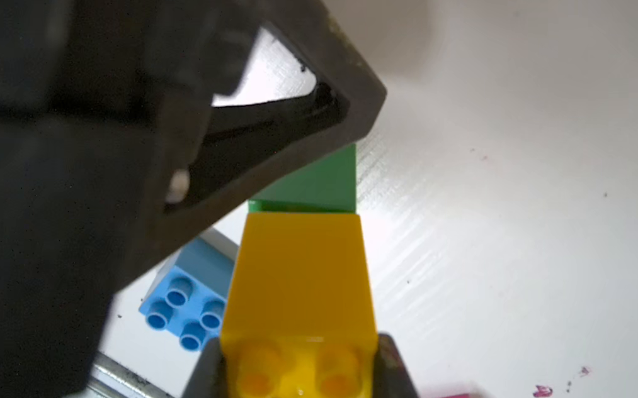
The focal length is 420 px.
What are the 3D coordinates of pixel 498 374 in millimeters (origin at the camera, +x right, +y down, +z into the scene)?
(80, 72, 213)

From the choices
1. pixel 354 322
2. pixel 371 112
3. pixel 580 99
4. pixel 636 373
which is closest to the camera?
pixel 354 322

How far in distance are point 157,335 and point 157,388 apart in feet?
0.128

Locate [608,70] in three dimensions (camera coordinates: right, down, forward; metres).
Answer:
(0.092, -0.039, 0.137)

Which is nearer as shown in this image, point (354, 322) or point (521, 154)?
point (354, 322)

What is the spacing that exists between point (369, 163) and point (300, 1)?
0.301 feet

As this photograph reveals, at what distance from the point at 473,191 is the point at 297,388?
100 millimetres

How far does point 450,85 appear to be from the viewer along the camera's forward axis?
0.140 meters

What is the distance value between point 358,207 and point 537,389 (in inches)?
4.93

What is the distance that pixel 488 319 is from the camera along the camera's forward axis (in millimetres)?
195

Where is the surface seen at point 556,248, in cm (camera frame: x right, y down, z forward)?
(9.1, 1.6, 17.4)

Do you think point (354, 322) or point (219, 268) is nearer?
point (354, 322)

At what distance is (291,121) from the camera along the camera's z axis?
0.337 ft

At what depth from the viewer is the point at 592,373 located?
21.1 cm

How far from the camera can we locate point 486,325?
0.197 metres

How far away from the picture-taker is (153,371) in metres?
0.221

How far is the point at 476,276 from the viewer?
0.183m

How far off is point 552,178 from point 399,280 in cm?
6.8

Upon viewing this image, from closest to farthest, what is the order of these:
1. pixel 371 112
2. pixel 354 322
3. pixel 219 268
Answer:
pixel 354 322, pixel 371 112, pixel 219 268

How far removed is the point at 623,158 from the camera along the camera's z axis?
154 mm

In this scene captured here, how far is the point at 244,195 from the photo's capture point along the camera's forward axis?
91 mm
